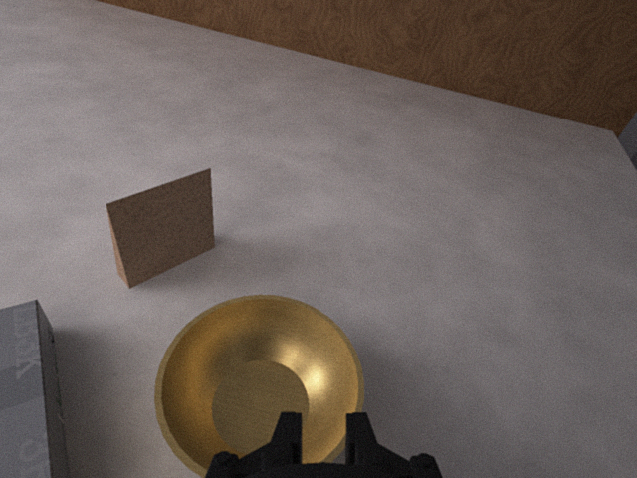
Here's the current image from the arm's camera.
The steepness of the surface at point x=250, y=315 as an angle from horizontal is 67°.
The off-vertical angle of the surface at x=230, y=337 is 35°.
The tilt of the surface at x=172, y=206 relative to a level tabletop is 90°.
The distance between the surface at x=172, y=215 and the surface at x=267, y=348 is 0.102 metres.
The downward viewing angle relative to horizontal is 42°.
